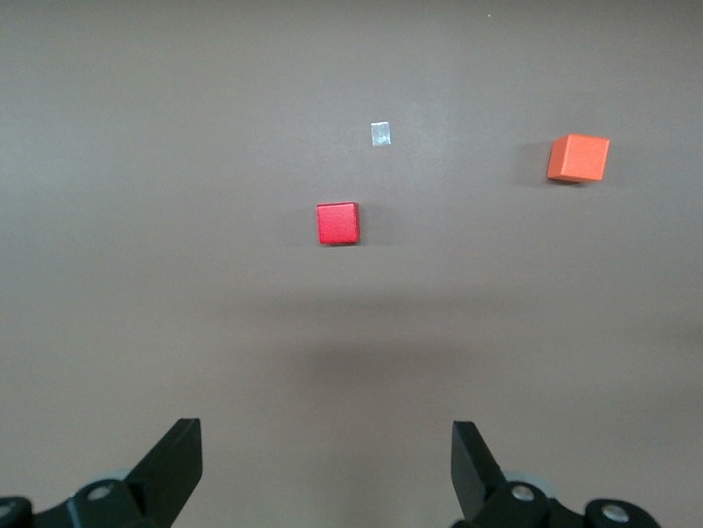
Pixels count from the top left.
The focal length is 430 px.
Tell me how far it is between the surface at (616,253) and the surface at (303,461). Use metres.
roughly 0.530 metres
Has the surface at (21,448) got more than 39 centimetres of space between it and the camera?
yep
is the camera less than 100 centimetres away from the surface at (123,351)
yep
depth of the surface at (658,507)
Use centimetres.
roughly 60.8 centimetres
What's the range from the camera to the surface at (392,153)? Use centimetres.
roughly 56.0 centimetres
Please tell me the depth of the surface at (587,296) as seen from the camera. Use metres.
roughly 0.570 metres
